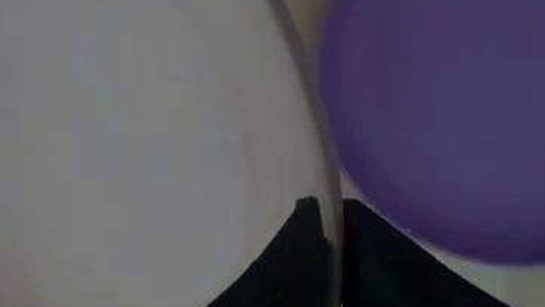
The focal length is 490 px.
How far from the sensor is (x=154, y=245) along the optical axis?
0.517 feet

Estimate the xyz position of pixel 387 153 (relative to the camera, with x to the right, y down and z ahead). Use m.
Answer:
(0.062, 0.000, 0.260)

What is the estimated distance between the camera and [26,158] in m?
0.170

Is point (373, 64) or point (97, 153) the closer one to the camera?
point (97, 153)

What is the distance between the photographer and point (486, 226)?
0.254m

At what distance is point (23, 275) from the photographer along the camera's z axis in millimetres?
184

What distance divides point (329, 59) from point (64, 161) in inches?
5.52

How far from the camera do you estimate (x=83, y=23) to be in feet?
0.447

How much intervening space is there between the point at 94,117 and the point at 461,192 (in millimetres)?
191

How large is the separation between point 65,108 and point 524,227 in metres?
0.225

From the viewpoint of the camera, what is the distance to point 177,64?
0.421ft

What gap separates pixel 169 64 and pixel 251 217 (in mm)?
46

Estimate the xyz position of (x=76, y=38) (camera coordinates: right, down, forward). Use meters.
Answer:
(-0.056, -0.033, 0.140)

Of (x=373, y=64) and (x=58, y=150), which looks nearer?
(x=58, y=150)

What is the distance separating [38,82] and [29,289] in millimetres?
79

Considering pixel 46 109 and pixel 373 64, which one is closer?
pixel 46 109

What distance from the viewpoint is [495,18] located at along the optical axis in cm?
23.3

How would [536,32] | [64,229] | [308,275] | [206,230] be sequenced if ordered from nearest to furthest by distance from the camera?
1. [308,275]
2. [206,230]
3. [64,229]
4. [536,32]

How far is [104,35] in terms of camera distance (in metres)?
0.135

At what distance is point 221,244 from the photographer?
144mm

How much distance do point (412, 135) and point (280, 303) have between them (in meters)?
0.210

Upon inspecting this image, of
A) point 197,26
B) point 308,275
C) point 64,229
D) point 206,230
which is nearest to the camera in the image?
point 308,275

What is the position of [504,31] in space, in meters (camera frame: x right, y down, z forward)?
(0.115, -0.060, 0.234)
